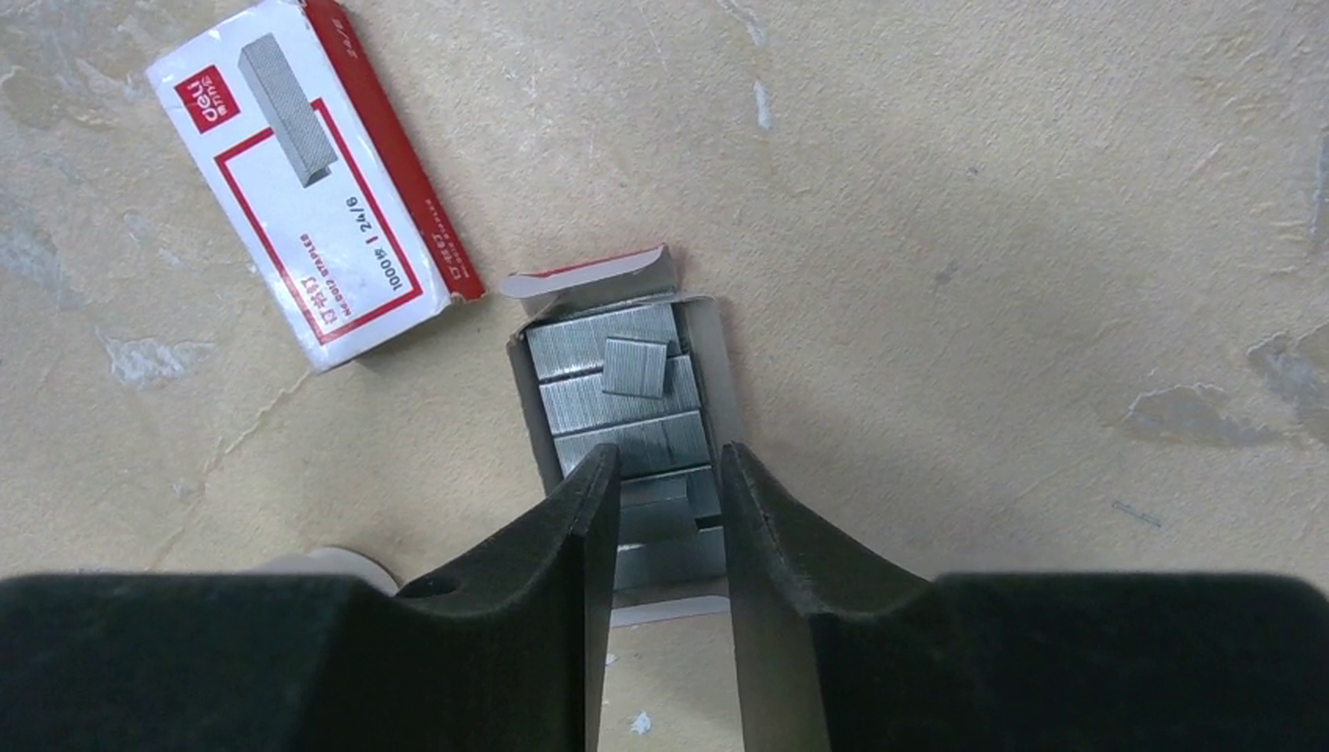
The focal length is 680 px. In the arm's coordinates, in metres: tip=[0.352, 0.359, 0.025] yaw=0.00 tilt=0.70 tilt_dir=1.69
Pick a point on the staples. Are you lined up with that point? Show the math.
Staples: at (619, 394)
Spot straight below the gripper: (671, 454)
Offset right in the picture ≈ -0.011 m
Offset up in the picture ≈ 0.014 m
Picture right, in the arm's axes = (cos(yaw), sin(yaw)) = (cos(0.00), sin(0.00)) = (1.000, 0.000)
Picture up, in the arm's axes = (-sin(yaw), cos(yaw)) = (0.000, 1.000)
Move = offset right × picture right + offset up × picture up = -0.011 × (1.000, 0.000) + 0.014 × (0.000, 1.000) = (-0.011, 0.014) m
Target = tip + move = (0.352, 0.359) + (-0.011, 0.014) = (0.341, 0.373) m
Length of the move = √((-0.011)² + 0.014²) = 0.018 m
Lined up (within 0.02 m)? 0.018 < 0.02, so yes
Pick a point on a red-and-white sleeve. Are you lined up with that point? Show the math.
Red-and-white sleeve: at (304, 267)
Spot straight below the gripper: (671, 454)
Offset right in the picture ≈ -0.076 m
Offset up in the picture ≈ 0.041 m
Picture right, in the arm's axes = (cos(yaw), sin(yaw)) = (cos(0.00), sin(0.00)) = (1.000, 0.000)
Picture up, in the arm's axes = (-sin(yaw), cos(yaw)) = (0.000, 1.000)
Move = offset right × picture right + offset up × picture up = -0.076 × (1.000, 0.000) + 0.041 × (0.000, 1.000) = (-0.076, 0.041) m
Target = tip + move = (0.352, 0.359) + (-0.076, 0.041) = (0.276, 0.400) m
Length of the move = √((-0.076)² + 0.041²) = 0.086 m
Lined up (within 0.02 m)? 0.086 ≥ 0.02, so no
